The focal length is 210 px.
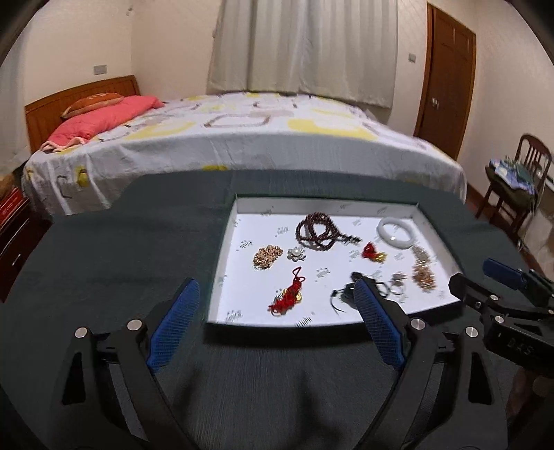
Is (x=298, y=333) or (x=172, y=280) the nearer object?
(x=298, y=333)

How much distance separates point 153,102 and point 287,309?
5.321 ft

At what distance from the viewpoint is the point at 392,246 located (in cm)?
29.1

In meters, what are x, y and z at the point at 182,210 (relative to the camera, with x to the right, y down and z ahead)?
(-0.166, -0.022, 0.348)

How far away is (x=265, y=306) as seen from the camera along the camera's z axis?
215mm

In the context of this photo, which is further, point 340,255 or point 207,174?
point 207,174

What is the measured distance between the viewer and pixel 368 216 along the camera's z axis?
1.136ft

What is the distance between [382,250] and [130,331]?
12.11 inches

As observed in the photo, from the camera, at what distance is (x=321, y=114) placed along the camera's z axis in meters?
0.81

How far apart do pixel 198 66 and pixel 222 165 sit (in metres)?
1.65

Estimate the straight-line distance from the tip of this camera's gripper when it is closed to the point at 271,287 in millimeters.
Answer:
111

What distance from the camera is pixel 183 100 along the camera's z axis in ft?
4.86

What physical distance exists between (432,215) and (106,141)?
3.442ft

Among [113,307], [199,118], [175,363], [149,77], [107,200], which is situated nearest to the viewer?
[175,363]

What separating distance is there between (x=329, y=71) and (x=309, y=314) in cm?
186.5

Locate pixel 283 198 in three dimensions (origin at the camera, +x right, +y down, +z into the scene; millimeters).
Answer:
(9, -39, 329)

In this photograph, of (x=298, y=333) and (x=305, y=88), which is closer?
(x=298, y=333)

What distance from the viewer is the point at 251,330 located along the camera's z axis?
167 mm

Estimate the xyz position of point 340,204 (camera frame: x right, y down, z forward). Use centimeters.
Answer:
(10.2, -3.1, 33.5)

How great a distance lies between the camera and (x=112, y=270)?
228 mm

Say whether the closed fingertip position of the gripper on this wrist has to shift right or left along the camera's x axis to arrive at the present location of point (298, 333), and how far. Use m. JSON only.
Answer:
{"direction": "right", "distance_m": 0.019}

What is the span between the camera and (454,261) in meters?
0.23

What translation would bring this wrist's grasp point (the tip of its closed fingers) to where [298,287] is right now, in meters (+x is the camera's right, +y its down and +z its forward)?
(0.023, 0.033, 0.089)

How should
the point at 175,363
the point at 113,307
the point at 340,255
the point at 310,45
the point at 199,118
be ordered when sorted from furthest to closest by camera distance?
the point at 310,45 > the point at 199,118 > the point at 340,255 > the point at 113,307 > the point at 175,363

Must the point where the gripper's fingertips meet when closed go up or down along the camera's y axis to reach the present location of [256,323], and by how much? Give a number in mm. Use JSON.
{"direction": "down", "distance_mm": 66}

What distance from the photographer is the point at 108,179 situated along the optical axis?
533 mm

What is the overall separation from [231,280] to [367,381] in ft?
0.61
